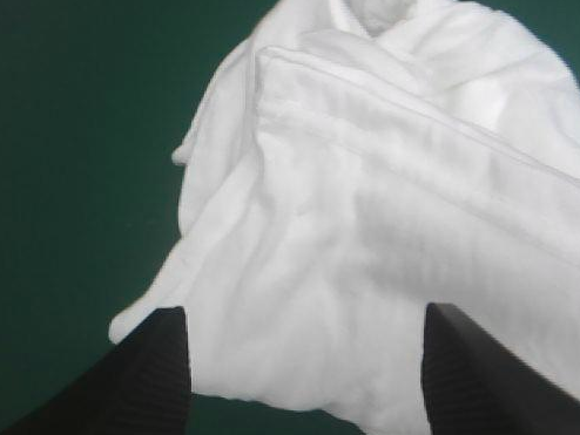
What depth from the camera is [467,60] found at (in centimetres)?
22.5

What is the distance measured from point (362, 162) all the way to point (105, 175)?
0.528 ft

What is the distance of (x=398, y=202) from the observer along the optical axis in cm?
21.6

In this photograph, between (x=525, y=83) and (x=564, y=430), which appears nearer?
(x=564, y=430)

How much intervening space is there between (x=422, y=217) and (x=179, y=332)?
122 millimetres

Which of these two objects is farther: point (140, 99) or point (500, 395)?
point (140, 99)

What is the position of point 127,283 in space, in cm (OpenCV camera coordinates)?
(-8.5, 3.4, 30.4)

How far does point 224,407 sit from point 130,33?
0.671ft

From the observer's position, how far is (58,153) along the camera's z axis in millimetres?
337

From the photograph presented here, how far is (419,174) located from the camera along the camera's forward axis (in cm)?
21.4

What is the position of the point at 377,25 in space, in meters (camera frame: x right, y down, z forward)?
(0.038, -0.085, 0.252)

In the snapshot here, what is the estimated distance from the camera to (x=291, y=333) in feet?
0.75

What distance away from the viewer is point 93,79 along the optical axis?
0.33m

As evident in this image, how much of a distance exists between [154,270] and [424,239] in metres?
0.14

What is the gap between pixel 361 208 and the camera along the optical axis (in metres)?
0.22

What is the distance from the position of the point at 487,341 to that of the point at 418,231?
0.12m

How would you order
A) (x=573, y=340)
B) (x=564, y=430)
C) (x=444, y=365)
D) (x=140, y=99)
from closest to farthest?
(x=564, y=430)
(x=444, y=365)
(x=573, y=340)
(x=140, y=99)

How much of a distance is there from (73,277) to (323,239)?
163 millimetres

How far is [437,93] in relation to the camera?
0.740ft

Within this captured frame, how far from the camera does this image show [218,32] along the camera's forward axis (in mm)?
292

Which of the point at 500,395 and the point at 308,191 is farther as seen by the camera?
the point at 308,191

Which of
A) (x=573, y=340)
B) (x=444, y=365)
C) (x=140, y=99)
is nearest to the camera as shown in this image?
(x=444, y=365)

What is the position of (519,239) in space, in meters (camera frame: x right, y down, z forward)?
(0.079, 0.008, 0.201)
